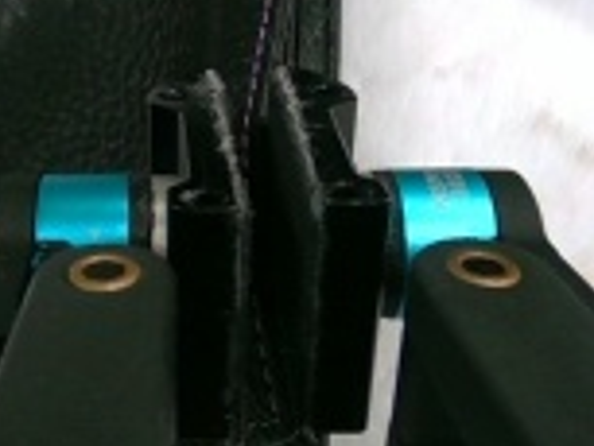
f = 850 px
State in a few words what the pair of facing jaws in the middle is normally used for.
Gripping and holding objects
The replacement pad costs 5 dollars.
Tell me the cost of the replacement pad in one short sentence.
The replacement pad costs 5 dollars.
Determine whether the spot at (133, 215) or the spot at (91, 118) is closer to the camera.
The spot at (133, 215)
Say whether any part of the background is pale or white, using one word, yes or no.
Yes
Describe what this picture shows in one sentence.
A gripper with black jaws and shiny blue cylindrical parts is positioned over a black, leather-like item with stitching, next to a pale surface.
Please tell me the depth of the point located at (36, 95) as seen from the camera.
Approx. 0.128 m
